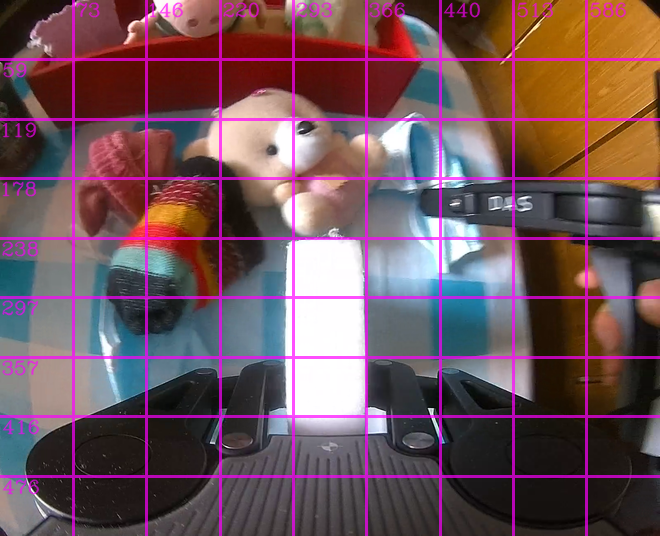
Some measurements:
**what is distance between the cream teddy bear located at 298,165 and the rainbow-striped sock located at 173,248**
7 cm

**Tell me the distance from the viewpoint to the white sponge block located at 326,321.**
8 cm

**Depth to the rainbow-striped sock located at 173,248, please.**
12 cm

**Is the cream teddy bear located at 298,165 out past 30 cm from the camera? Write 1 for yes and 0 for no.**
0

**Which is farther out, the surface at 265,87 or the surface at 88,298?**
the surface at 265,87

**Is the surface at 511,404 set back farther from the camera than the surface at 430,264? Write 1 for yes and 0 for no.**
0

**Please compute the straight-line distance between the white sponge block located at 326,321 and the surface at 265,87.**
18 cm

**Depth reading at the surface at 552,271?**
50 cm

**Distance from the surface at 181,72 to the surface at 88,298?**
15 cm

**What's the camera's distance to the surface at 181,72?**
15 cm

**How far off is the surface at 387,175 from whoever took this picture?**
19 cm

